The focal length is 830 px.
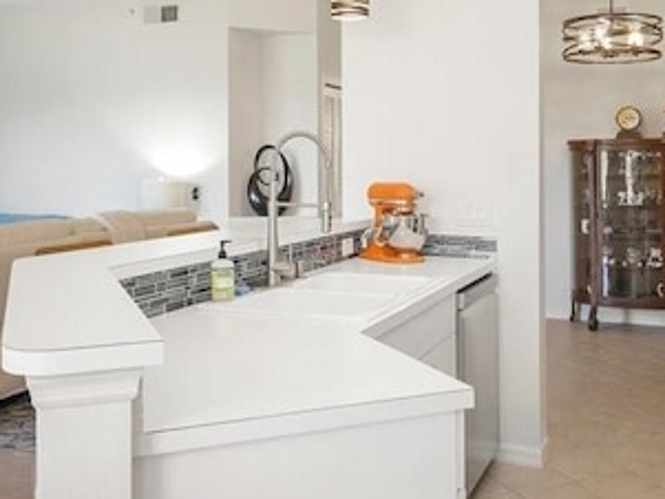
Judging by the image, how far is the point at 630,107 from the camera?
6887 millimetres

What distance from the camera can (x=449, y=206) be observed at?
12.3 feet

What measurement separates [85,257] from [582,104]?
570 cm

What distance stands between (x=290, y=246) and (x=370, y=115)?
3.57 feet

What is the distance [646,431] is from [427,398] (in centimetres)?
308

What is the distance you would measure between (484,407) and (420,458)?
200 cm

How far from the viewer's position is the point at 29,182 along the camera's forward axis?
26.9ft

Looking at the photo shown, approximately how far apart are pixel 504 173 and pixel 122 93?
16.6ft

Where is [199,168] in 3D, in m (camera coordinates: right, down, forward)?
(-1.18, -0.71, 7.48)

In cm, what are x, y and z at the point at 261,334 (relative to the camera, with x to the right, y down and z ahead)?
(-17, 21, 202)

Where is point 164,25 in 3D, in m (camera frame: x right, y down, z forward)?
(-1.50, -2.01, 7.57)

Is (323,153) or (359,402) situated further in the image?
(323,153)

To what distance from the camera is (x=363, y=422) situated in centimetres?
135

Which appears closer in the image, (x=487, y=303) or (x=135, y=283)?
(x=135, y=283)

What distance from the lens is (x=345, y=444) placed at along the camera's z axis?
1349 mm

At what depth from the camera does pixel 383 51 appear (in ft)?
12.6

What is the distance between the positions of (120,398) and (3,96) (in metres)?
7.90

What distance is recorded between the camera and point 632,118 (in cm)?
677

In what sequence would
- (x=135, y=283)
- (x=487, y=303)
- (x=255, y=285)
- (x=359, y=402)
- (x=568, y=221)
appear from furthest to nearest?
(x=568, y=221)
(x=487, y=303)
(x=255, y=285)
(x=135, y=283)
(x=359, y=402)

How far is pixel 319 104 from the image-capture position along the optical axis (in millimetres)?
7546

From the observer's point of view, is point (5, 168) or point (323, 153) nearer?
point (323, 153)

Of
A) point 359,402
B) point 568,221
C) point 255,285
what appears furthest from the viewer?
point 568,221

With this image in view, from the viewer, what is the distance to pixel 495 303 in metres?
3.56
